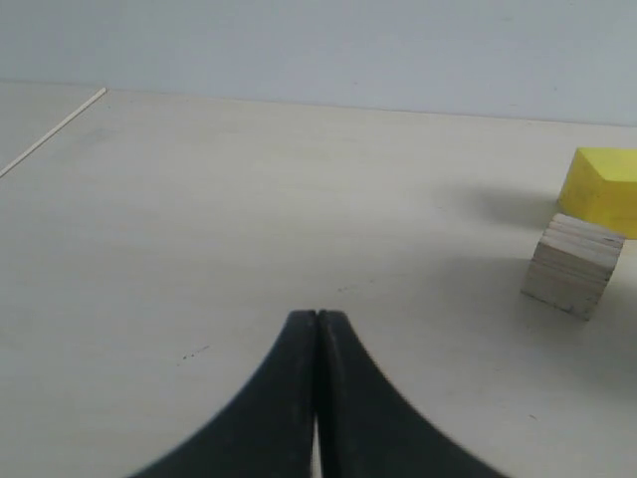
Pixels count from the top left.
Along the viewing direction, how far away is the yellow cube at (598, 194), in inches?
About 16.4 in.

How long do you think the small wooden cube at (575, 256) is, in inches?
About 2.7 in.

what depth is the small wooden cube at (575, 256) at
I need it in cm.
About 34.3 cm.

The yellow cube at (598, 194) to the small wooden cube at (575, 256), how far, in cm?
About 10.5 cm.

